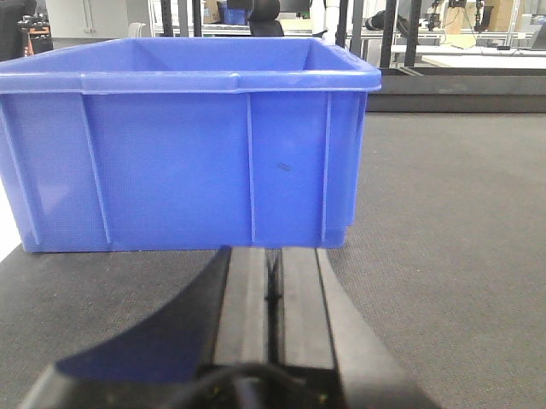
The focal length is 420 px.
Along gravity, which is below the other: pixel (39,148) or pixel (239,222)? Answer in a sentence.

It's pixel (239,222).

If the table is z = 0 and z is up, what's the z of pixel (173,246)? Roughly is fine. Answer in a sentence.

It's 0.00 meters up.

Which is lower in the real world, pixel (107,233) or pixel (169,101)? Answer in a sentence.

It's pixel (107,233).

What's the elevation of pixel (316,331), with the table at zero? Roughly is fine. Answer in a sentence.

Its height is 0.16 meters.

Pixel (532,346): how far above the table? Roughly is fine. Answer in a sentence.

Its height is 0.00 meters.

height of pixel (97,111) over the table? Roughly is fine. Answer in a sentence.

It's 0.14 meters up.

